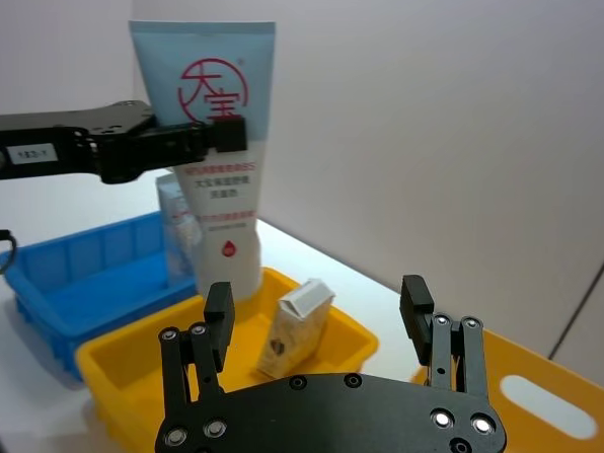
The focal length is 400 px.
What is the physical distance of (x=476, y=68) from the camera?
0.478m

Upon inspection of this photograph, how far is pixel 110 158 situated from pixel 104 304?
0.363 meters

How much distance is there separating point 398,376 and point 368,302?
139mm

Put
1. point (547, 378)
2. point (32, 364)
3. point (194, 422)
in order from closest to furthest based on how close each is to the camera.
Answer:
point (194, 422), point (547, 378), point (32, 364)

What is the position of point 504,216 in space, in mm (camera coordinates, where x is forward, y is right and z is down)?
(513, 262, -13)

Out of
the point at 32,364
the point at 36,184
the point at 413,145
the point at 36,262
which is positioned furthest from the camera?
the point at 36,184

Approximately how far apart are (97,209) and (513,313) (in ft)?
2.311

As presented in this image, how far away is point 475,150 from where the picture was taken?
510 millimetres

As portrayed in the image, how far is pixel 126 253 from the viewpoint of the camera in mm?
574

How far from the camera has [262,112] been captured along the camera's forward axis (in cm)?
24.2

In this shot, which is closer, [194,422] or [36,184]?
[194,422]

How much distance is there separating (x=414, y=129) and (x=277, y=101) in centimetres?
25.6

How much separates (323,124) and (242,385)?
0.414 meters

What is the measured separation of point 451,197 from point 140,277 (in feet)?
1.477

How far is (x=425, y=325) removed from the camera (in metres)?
0.159

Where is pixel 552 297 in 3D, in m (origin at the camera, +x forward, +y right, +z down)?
(0.508, 0.323, 0.091)

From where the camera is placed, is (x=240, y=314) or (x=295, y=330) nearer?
(x=295, y=330)

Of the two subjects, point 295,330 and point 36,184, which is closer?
point 295,330

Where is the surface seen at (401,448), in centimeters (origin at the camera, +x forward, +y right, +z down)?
(10.0, 2.5, 5.6)

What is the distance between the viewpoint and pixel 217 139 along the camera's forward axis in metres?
0.235

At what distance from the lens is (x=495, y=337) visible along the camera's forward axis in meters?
0.392

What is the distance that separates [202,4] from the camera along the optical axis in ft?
2.423

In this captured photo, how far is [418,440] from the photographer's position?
0.334 feet
